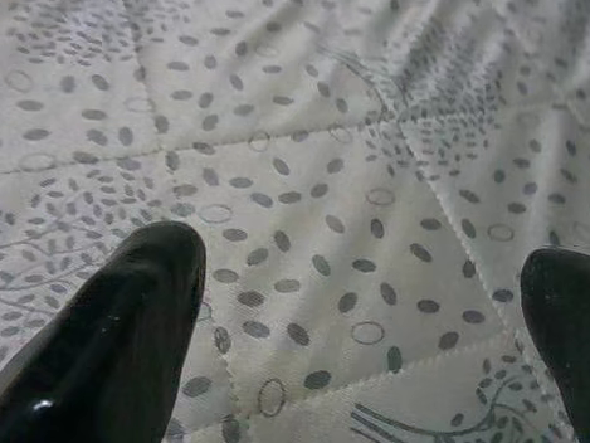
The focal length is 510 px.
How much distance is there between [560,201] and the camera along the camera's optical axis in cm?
21.8

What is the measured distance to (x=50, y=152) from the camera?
0.19 meters

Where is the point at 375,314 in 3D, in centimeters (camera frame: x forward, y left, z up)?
(17.9, -2.8, -3.3)

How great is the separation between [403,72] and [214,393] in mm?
170

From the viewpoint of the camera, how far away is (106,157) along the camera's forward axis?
196 millimetres

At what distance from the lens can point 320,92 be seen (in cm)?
23.0

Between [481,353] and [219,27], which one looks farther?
[219,27]

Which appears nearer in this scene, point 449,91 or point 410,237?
point 410,237

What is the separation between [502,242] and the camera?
20.3 centimetres

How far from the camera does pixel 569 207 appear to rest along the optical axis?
0.22 m

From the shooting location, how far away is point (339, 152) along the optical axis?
214 millimetres

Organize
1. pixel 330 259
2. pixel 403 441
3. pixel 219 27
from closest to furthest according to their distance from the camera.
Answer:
pixel 403 441
pixel 330 259
pixel 219 27

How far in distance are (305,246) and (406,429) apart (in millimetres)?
72

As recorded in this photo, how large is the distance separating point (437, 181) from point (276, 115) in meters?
0.07

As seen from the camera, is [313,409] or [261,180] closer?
[313,409]

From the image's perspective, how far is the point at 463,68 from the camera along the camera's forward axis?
0.833 ft

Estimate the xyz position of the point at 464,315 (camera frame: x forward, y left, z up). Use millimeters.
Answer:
(183, -62, -34)

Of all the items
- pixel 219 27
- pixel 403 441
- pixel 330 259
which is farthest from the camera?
pixel 219 27

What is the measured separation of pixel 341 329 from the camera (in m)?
0.17

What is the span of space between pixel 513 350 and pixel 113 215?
0.493ft

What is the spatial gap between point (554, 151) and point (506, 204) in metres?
0.05

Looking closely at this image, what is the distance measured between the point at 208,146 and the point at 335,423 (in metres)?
0.11

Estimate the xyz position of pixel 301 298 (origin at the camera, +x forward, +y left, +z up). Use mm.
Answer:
(178, -2, -27)
